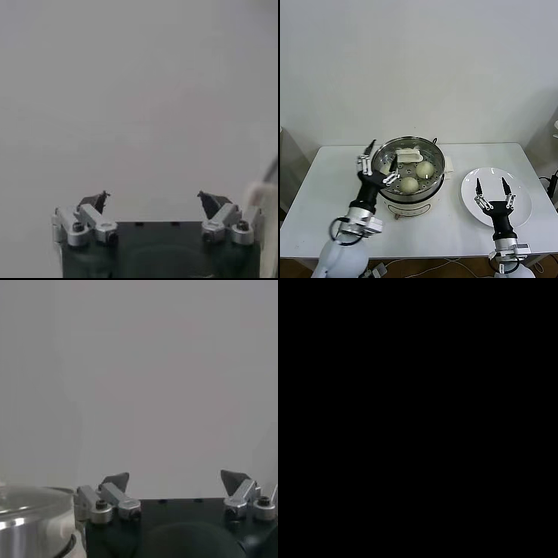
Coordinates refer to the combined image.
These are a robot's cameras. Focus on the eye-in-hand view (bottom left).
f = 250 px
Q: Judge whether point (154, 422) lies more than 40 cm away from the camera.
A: yes
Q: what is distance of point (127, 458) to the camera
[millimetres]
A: 677 mm
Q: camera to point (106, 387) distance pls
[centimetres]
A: 70.5 cm
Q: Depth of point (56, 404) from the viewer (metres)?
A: 0.721 m
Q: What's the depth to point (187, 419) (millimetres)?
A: 666 mm
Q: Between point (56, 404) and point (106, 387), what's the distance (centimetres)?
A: 14.6 cm
